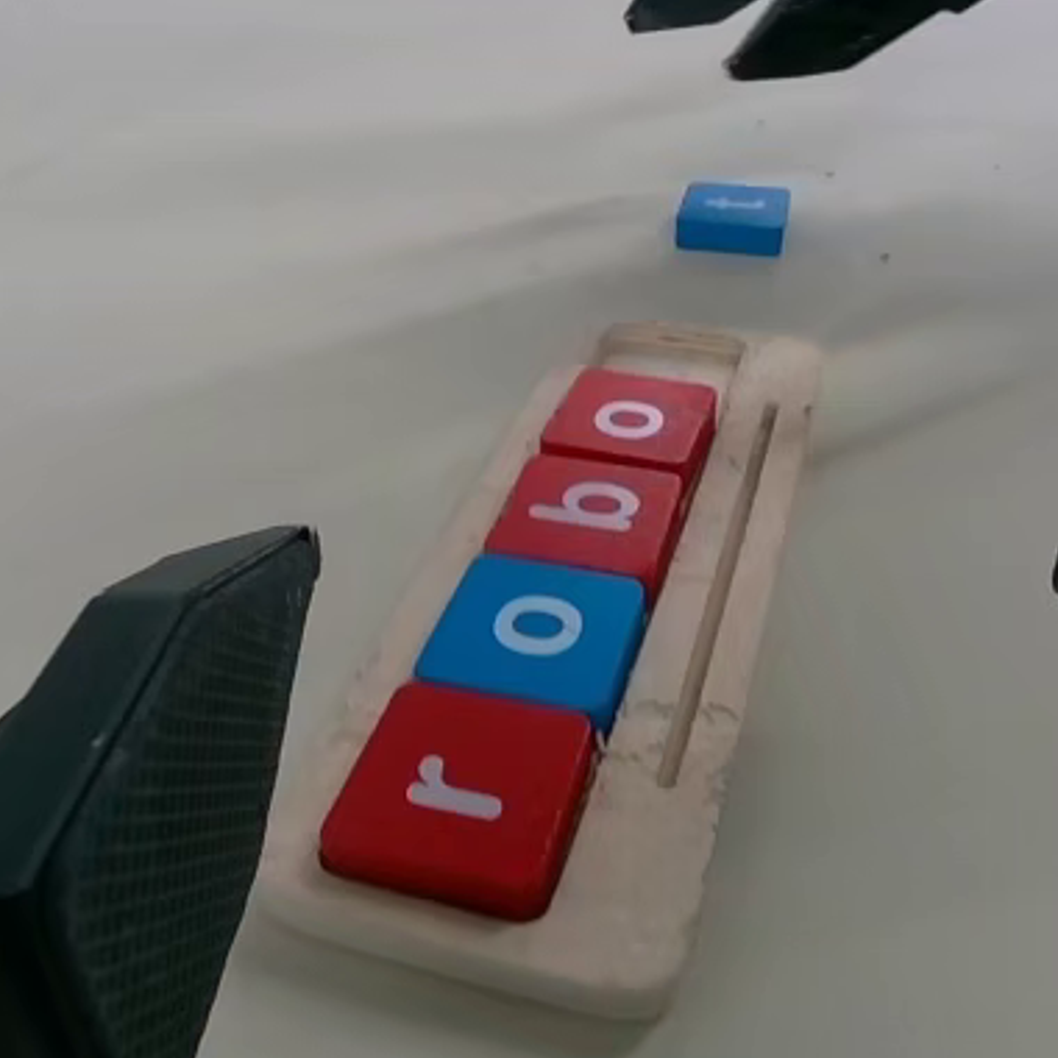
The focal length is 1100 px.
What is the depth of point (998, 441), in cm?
25.6
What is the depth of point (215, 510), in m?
0.231
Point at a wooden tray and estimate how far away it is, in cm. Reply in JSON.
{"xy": [608, 945], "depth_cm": 14.3}
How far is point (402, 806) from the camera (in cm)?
15.2
